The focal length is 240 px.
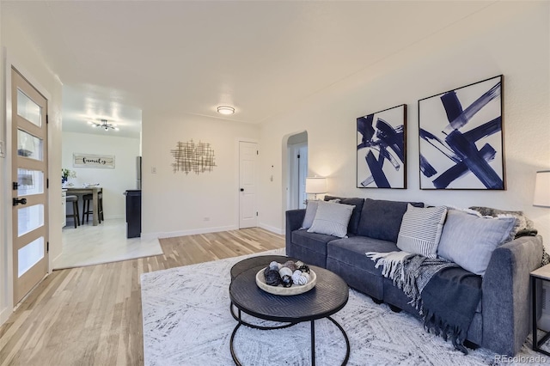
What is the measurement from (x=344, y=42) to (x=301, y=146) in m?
3.70

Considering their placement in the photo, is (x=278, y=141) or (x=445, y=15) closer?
(x=445, y=15)

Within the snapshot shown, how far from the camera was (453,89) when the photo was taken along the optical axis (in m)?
2.35

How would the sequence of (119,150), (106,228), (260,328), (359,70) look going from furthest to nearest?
(119,150)
(106,228)
(359,70)
(260,328)

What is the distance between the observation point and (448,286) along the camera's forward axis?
5.23 ft

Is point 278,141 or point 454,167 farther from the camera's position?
point 278,141

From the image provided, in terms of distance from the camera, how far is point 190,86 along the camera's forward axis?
11.3 feet

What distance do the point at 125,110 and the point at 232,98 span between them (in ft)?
7.23

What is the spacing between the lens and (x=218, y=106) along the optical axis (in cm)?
436

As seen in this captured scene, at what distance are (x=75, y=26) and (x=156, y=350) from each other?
2.67 meters

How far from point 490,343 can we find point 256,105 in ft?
13.2

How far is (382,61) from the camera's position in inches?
109

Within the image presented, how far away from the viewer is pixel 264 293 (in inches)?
58.3

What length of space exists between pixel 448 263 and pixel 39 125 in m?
4.09

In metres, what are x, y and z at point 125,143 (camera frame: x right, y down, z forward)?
(-4.29, -1.12, 6.97)

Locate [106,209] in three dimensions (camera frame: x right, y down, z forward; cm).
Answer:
(-464, 72, 673)

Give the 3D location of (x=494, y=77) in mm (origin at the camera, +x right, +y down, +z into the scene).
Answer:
(1861, -892, 2066)

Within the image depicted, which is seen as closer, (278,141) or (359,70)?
(359,70)

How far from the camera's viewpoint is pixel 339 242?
2.48m

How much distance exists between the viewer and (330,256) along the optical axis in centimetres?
252

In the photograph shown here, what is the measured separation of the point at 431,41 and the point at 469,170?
4.25 ft

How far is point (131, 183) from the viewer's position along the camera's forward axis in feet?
23.2

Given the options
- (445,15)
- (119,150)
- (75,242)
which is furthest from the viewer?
(119,150)
